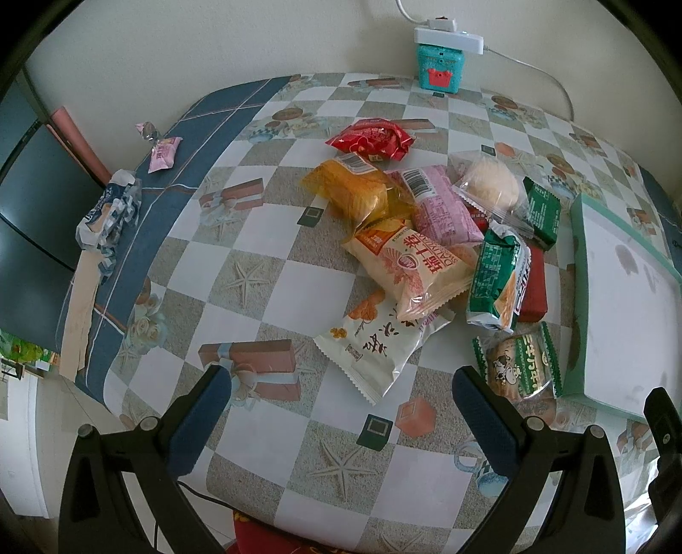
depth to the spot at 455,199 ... 198 mm
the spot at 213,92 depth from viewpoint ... 481 mm
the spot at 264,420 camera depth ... 183 mm
